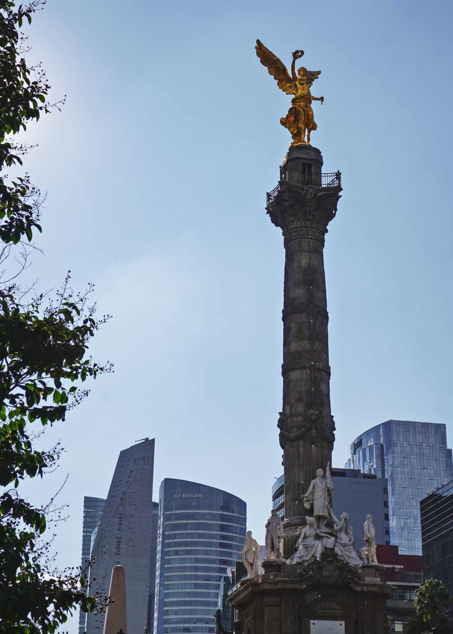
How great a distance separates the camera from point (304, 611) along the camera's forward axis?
41.6 meters

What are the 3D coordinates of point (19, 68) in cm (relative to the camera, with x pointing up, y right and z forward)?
(437, -363, 1648)

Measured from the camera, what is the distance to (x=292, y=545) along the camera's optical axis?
4503 cm

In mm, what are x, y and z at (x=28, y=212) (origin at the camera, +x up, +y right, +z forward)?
(1718, -3247, 15414)

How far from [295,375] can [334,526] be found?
27.3 feet

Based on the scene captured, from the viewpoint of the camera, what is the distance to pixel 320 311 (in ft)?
165

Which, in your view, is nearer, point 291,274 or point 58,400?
point 58,400

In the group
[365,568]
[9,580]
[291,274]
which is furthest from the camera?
[291,274]

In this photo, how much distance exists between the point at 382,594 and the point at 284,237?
20.2 meters

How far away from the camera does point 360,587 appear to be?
4203cm

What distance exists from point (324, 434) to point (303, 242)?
1093 cm

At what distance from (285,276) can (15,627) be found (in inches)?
1522

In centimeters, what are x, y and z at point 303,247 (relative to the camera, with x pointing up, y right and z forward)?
(385, 422, 5172)

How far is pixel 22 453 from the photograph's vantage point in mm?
14695

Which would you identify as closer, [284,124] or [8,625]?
[8,625]

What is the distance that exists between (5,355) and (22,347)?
3.17ft

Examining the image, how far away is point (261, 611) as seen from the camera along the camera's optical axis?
42188 millimetres

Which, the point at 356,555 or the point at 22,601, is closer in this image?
the point at 22,601

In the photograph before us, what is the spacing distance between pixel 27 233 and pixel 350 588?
31322 mm

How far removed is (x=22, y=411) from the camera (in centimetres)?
1516

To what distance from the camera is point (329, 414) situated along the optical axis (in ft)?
159

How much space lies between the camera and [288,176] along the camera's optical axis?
175 ft

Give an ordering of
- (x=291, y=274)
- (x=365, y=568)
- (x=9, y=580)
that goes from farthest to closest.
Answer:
(x=291, y=274), (x=365, y=568), (x=9, y=580)
